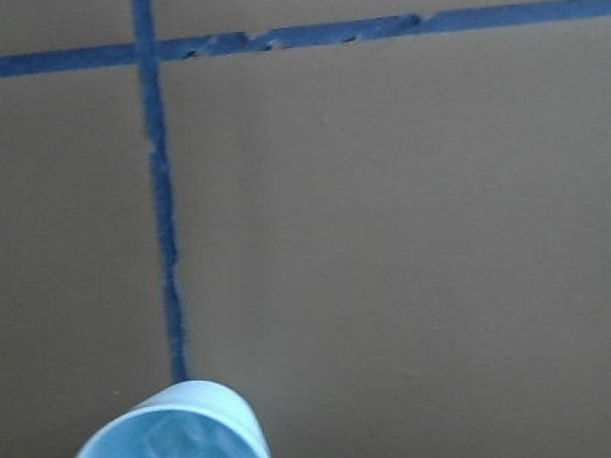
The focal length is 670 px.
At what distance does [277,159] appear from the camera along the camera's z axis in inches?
12.52

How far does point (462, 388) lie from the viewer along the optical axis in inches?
12.66

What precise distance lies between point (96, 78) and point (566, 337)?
0.253 metres

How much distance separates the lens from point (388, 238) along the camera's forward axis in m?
0.320

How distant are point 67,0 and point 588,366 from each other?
0.986 feet

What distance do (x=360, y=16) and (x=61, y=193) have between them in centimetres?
16.3

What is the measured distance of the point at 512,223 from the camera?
321mm

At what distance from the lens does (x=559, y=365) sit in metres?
0.323

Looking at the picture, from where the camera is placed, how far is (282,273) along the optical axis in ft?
1.046

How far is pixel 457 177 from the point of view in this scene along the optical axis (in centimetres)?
32.0

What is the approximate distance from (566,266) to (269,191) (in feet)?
0.475

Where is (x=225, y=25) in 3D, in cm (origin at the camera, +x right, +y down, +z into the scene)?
(-3.8, -9.6, 31.7)

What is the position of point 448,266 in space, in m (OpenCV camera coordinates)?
(0.067, 0.018, 0.321)

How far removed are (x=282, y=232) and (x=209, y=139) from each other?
0.056 m

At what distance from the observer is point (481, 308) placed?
322 millimetres

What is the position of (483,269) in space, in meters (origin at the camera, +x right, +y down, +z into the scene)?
(0.084, 0.019, 0.321)

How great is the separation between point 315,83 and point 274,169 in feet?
0.147

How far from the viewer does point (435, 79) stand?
31.9cm
